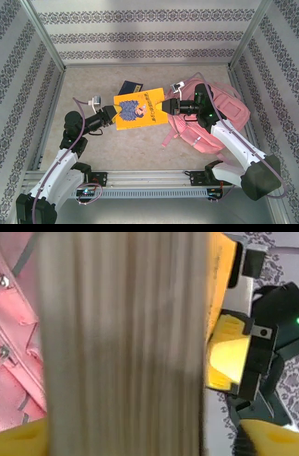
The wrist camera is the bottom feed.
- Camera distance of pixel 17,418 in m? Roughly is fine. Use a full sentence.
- In this image, the depth of pixel 17,418 is roughly 0.47 meters.
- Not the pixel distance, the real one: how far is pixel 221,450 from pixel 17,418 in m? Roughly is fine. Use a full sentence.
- Taking depth into account, pixel 221,450 and pixel 17,418 are 0.50 meters apart.
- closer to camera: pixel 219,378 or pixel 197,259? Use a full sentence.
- Of pixel 219,378 and pixel 197,259, the shallower in depth is pixel 197,259.
